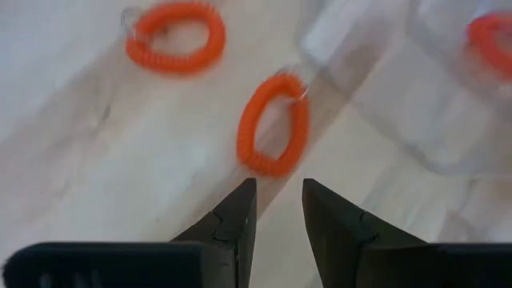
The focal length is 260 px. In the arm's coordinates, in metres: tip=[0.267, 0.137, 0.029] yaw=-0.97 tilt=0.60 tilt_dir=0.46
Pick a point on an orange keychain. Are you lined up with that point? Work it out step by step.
Orange keychain: pixel (493, 24)
Spot straight below the gripper: (269, 197)
Error right in the picture: about 0.166 m
Error up in the picture: about 0.125 m
Picture right, in the arm's axes = (cos(yaw), sin(yaw)) = (cos(-0.97), sin(-0.97)) = (0.565, -0.825)
Picture up, in the arm's axes = (-sin(yaw), cos(yaw)) = (0.825, 0.565)
Move = error right * picture right + error up * picture up = 0.166 * (0.565, -0.825) + 0.125 * (0.825, 0.565) = (0.197, -0.066) m
Goal = tip + move = (0.267, 0.137) + (0.197, -0.066) = (0.464, 0.071) m
Distance to move = sqrt(0.197^2 + (-0.066)^2) = 0.208 m
Lined up (within 0.02 m)? 0.208 >= 0.02, so no
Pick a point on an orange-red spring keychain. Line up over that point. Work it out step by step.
Orange-red spring keychain: pixel (283, 84)
Spot straight below the gripper: (269, 197)
Error right in the picture: about 0.008 m
Error up in the picture: about 0.067 m
Picture right, in the arm's axes = (cos(yaw), sin(yaw)) = (cos(-0.97), sin(-0.97)) = (0.565, -0.825)
Picture up, in the arm's axes = (-sin(yaw), cos(yaw)) = (0.825, 0.565)
Move = error right * picture right + error up * picture up = 0.008 * (0.565, -0.825) + 0.067 * (0.825, 0.565) = (0.060, 0.031) m
Goal = tip + move = (0.267, 0.137) + (0.060, 0.031) = (0.327, 0.168) m
Distance to move = sqrt(0.060^2 + 0.031^2) = 0.068 m
Lined up before moving (within 0.02 m)? 0.068 >= 0.02, so no
